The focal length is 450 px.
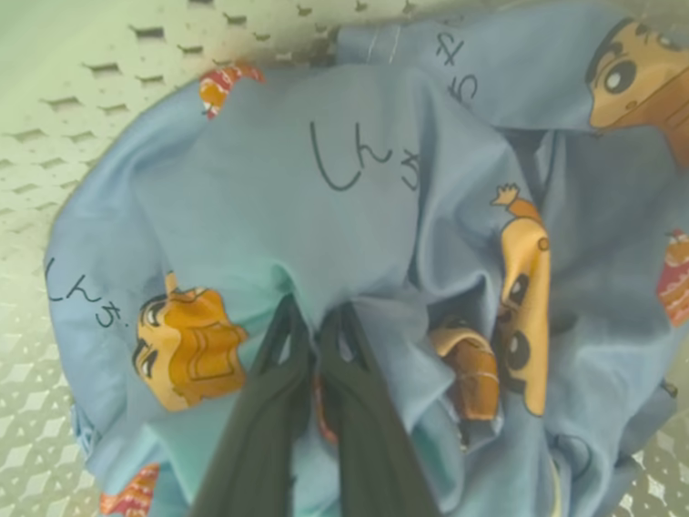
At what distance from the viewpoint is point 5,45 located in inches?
2.74

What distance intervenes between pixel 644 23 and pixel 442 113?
0.066 metres

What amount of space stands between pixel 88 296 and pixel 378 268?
0.077 m

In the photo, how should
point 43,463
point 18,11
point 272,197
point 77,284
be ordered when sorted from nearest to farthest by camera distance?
point 18,11, point 272,197, point 77,284, point 43,463

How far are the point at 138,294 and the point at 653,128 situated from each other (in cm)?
14.0

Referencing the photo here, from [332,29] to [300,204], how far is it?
52 millimetres

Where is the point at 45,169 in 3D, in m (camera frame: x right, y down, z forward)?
(-0.073, -0.021, 0.103)

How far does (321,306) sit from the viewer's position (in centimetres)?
8.6

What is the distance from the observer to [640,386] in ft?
0.378

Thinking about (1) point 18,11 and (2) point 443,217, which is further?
(2) point 443,217

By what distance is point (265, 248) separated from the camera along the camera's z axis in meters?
0.091

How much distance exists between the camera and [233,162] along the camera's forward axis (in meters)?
0.094

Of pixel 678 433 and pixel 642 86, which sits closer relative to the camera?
pixel 642 86

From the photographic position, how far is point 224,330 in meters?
0.098

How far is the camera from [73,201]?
0.109 metres

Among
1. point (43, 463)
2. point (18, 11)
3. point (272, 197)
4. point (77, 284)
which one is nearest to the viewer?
point (18, 11)

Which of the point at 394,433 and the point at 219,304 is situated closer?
the point at 394,433

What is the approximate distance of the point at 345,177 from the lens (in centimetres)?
9.3

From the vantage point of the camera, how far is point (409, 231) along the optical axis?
0.312ft

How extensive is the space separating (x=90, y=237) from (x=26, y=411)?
0.307ft

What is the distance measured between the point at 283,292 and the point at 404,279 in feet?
0.084

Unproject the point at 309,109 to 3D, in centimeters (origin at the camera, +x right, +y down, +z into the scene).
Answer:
(-0.7, -3.2, 9.5)

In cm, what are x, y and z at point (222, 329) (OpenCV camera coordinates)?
(-2.6, 1.6, 9.8)
